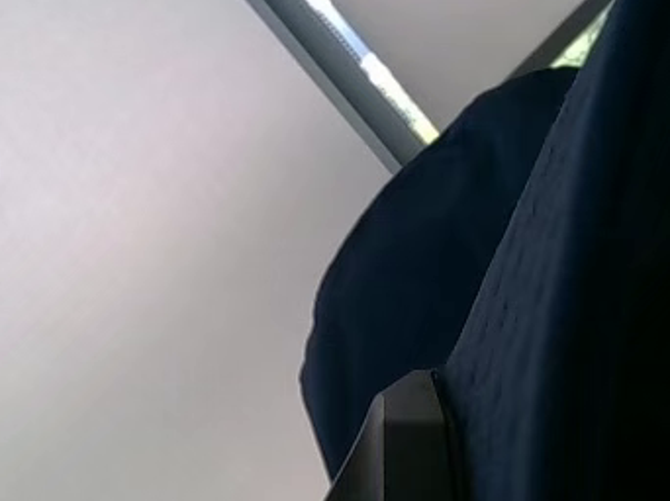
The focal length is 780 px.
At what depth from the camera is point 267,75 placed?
785 mm

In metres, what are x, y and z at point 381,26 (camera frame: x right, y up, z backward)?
(0.048, 0.224, -0.804)

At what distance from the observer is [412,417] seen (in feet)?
0.257

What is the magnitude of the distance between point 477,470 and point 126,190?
0.671 m

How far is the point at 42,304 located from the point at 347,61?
0.387m

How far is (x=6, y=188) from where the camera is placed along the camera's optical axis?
665 millimetres

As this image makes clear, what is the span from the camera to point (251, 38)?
78.4cm

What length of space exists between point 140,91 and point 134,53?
3.4cm

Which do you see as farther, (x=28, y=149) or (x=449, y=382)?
(x=28, y=149)

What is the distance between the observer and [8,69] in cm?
68.2

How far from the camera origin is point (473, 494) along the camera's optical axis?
66 millimetres

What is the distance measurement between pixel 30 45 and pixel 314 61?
0.272 metres

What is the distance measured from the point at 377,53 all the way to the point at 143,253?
12.44 inches

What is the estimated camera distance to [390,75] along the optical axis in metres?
0.813

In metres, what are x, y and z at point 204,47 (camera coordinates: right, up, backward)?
(-0.122, 0.190, -0.760)

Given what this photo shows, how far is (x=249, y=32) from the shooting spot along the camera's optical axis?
0.785 m

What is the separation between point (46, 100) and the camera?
0.690 meters

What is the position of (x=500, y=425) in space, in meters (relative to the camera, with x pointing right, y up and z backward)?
(0.014, -0.015, -0.065)

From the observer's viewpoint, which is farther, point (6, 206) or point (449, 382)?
point (6, 206)

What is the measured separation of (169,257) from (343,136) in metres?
0.225
